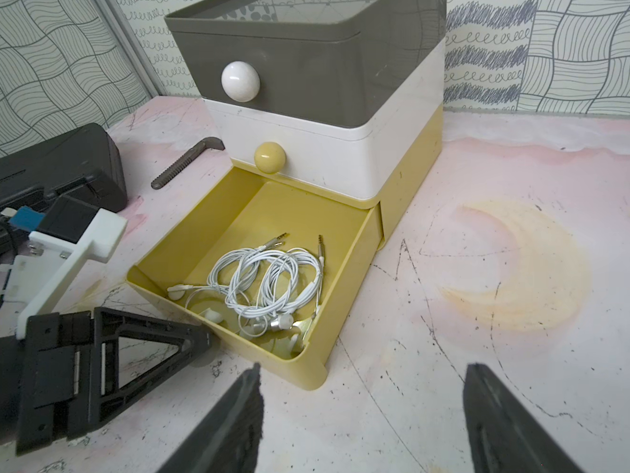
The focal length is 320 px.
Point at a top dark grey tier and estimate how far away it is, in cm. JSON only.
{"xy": [335, 26], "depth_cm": 19.7}
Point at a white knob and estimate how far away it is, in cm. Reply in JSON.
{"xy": [241, 83], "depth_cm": 24.7}
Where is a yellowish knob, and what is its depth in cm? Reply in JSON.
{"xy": [269, 153], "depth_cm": 29.4}
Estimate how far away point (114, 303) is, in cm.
34.6
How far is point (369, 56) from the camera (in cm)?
22.8
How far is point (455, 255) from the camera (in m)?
0.329
